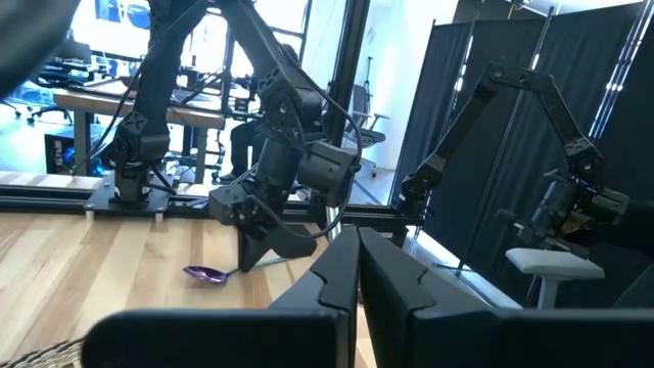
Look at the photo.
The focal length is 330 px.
Prompt: Is the spot at column 151, row 175 at a shallower depth than the spoon @ column 204, row 273?
Response: no

Prompt: How far does the spot at column 515, row 201 lie from the point of view of this shot?
Response: 6.9ft

Prompt: How far does the spot at column 121, row 230 lie from the point of view of this shot?
Response: 1.8ft

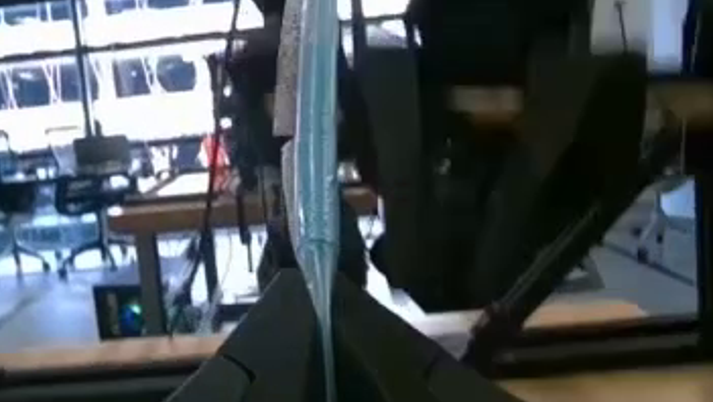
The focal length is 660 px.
Prompt: Is the spot at column 57, row 143 at a shallower depth than the spot at column 488, row 366?
Response: no

Prompt: How far does the spot at column 655, row 128 lie from the point of view of this shot?
Response: 0.7ft

Prompt: How far does the spot at column 198, row 84 lie from the point of view of this shot?
Response: 13.8ft

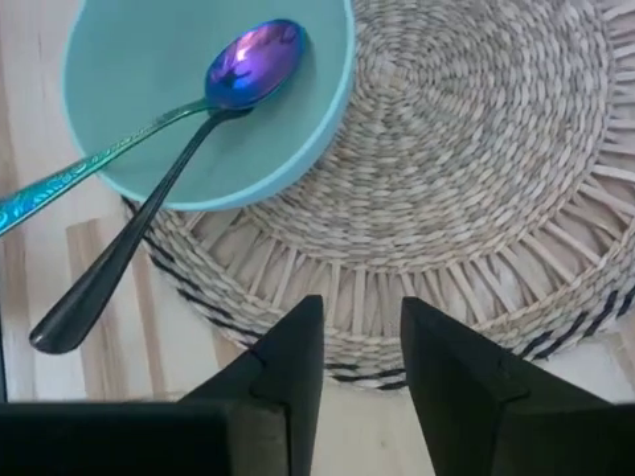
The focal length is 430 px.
Prompt: Is the iridescent spoon @ column 125, row 147 at a shallower depth than the dark spoon @ column 121, row 265?
Response: no

Prompt: How far does the spot at column 187, row 91 lie from the point of view of this shot?
Response: 0.9ft

Prompt: How far does the spot at column 480, row 127 lie from the point of view of this shot?
Response: 0.8ft

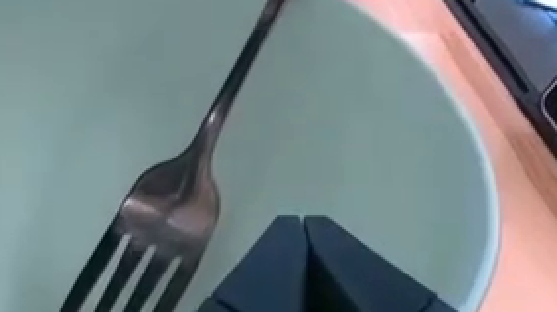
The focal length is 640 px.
Prompt: Is the spot at column 247, row 105 at a shallower depth than the spot at column 484, row 123?
Response: yes

Prompt: How far does the spot at column 370, row 200 lie from the point of view of this shot?
Response: 0.6ft

Prompt: How far does the spot at column 315, row 307 lie from the point of view of this shot?
Response: 0.3ft

